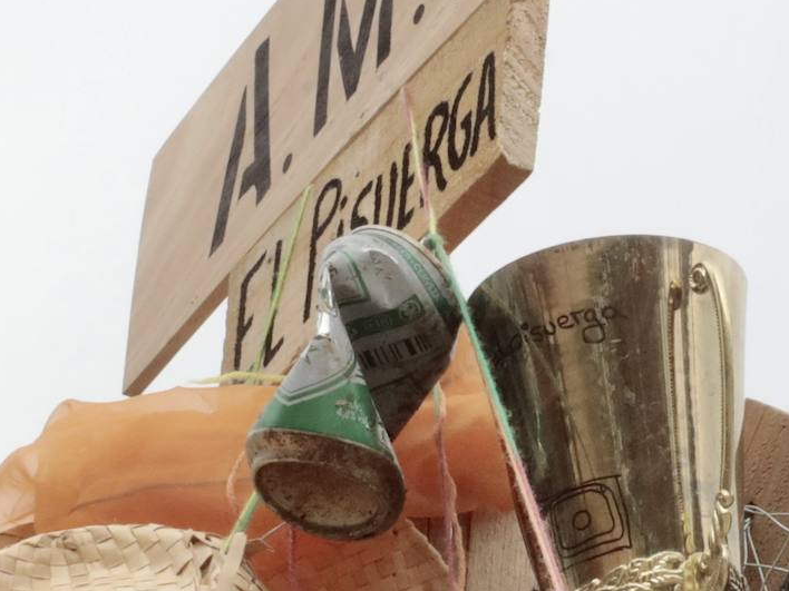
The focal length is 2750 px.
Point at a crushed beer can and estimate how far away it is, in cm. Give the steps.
Pixel: (354, 387)
Edges: (309, 531), (407, 238)
Span in pixels = √((407 - 309)² + (531 - 238)²) = 309 px
Physical span ≈ 12.0 cm
Depth = focal length · physical span / span in pixels = 2750 · 12.0 / 309 = 106.8 cm
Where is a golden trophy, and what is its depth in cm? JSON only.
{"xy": [636, 475], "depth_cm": 108.2}
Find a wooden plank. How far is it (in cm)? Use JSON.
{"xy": [767, 485], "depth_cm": 125.1}
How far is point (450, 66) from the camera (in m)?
1.245
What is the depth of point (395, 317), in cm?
108.7
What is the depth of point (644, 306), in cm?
110.5
